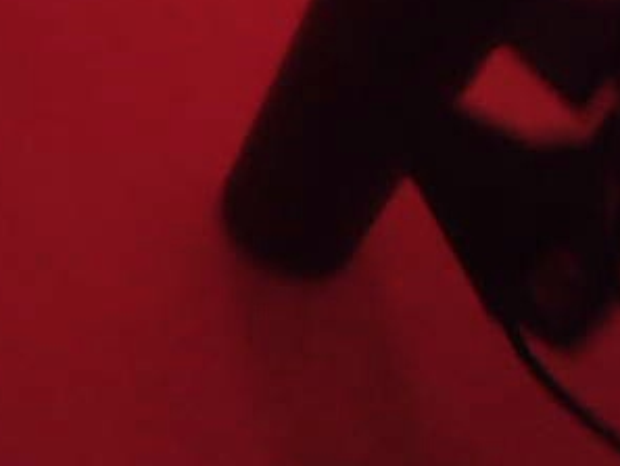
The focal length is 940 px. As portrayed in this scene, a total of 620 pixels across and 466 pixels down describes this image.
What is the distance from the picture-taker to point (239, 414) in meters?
0.363

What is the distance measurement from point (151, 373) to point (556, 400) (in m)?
0.180

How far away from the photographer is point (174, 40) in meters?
0.467

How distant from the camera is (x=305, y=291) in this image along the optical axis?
408 millimetres

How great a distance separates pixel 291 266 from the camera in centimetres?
40.4

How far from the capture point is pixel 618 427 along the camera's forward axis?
1.396 ft

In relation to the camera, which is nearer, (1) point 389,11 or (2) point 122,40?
(1) point 389,11

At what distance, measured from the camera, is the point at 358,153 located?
0.339m

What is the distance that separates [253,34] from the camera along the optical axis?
0.489 metres

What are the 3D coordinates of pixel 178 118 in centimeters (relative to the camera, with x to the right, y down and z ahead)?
(-6.1, -5.4, 43.8)

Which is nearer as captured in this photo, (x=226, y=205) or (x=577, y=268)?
(x=577, y=268)

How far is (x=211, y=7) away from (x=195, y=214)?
0.444 feet

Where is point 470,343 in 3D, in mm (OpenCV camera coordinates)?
(71, 49, 424)

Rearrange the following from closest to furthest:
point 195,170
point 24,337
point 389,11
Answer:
point 389,11
point 24,337
point 195,170

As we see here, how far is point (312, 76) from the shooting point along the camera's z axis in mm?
326

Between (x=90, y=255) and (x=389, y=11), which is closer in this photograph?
(x=389, y=11)

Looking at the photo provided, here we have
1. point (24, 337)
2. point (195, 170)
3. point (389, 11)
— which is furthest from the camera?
point (195, 170)

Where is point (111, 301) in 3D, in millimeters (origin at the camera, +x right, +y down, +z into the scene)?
(-79, 27, 372)

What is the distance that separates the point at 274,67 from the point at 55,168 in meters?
0.135

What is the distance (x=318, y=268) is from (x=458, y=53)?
0.452 ft

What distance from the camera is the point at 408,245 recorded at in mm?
443

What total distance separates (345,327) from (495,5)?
16.6 centimetres

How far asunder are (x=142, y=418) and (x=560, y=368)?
0.632 ft
